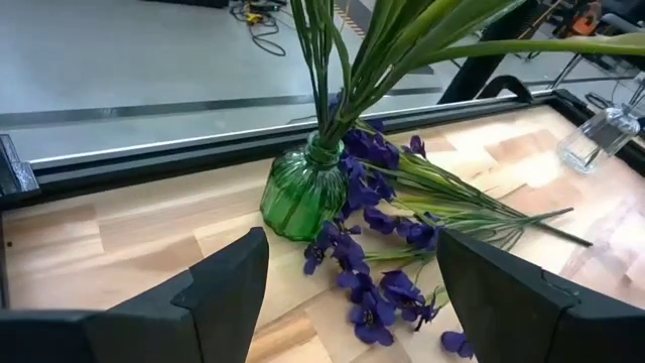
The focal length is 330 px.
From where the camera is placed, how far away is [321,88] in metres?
0.211

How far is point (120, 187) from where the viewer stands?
0.784 feet

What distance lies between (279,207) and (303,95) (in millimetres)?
1772

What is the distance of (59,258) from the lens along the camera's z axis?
0.194 m

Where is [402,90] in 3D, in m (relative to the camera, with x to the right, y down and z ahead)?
(0.556, -0.678, 2.344)

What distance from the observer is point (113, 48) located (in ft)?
5.381

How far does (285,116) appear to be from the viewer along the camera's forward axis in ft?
5.727

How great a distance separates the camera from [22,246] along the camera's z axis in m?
0.192

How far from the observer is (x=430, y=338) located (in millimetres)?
235

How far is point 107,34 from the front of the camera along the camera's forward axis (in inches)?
66.94

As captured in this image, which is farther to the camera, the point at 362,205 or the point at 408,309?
the point at 362,205

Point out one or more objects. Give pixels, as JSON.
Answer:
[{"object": "green glass vase", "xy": [300, 194]}]

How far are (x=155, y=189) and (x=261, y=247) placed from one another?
188 mm

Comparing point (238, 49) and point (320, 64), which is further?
point (238, 49)

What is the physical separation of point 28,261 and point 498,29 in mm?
1651

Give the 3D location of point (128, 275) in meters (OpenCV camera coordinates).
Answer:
(-0.121, 0.056, 0.200)

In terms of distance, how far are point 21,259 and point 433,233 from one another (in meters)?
0.277

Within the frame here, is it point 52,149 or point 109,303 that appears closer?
point 109,303
